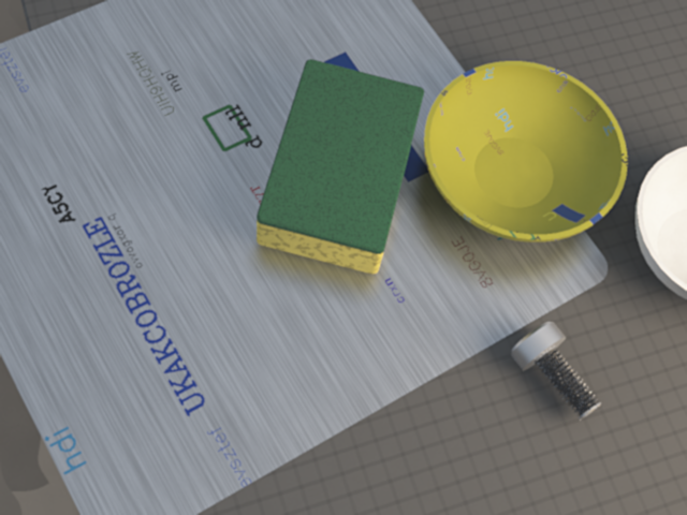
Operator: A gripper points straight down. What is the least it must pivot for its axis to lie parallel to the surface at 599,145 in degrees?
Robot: around 43°
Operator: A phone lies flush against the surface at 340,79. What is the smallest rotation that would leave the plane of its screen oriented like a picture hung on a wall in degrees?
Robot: around 90°
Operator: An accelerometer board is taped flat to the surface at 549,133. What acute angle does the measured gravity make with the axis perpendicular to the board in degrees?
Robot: around 29°
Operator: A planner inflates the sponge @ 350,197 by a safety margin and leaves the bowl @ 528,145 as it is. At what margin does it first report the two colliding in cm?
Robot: around 0.5 centimetres
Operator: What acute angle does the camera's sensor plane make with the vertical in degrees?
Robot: around 65°
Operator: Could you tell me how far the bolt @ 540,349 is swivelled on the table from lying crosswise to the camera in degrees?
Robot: around 55°
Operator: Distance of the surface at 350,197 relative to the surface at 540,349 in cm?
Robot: around 13.6 centimetres
